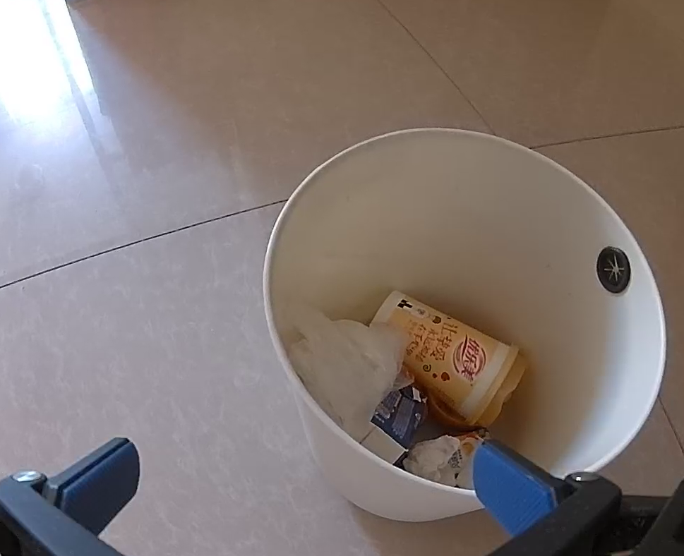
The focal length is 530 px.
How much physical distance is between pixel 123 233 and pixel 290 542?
1.347 feet

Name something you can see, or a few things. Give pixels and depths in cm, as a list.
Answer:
- floor (100,163): 67.8 cm

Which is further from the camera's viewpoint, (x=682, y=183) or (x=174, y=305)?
(x=682, y=183)

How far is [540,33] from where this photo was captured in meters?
0.922

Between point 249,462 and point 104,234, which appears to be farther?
point 104,234

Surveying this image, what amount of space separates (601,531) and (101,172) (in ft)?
2.377

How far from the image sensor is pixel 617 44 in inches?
36.95

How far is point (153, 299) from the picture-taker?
558 mm

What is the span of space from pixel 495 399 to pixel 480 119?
47.1cm

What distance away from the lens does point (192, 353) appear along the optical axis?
1.720ft

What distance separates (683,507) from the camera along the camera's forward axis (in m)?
0.075

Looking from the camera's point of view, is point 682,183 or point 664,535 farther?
point 682,183

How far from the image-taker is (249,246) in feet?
1.973

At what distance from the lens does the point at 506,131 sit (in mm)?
734

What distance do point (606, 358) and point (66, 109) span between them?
0.831 metres

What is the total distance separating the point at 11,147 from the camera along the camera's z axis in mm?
706

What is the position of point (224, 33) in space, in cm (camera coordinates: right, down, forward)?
(-20.6, -44.7, 86.7)

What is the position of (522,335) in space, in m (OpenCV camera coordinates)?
(0.155, 0.047, 0.431)
